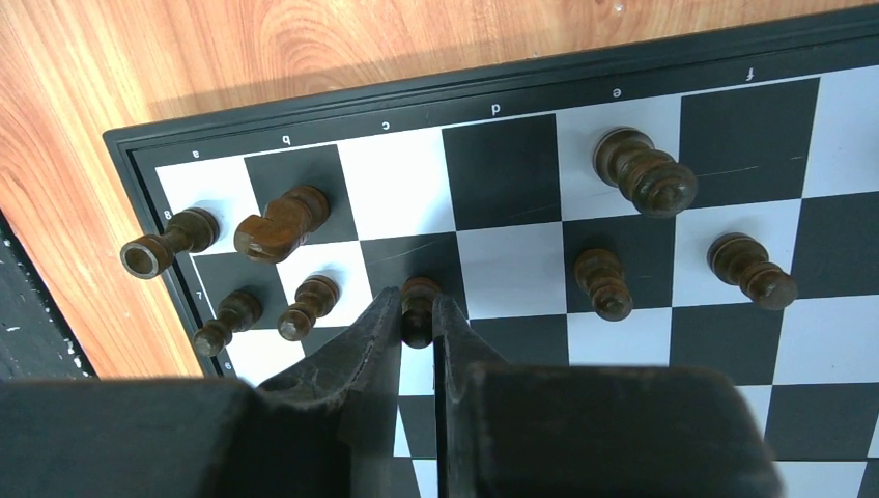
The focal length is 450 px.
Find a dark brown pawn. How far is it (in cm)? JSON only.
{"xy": [740, 264], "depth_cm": 13.2}
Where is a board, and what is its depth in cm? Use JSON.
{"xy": [447, 156], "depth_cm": 14.5}
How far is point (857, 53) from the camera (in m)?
0.119
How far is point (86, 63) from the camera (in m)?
0.172
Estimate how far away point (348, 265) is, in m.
0.166
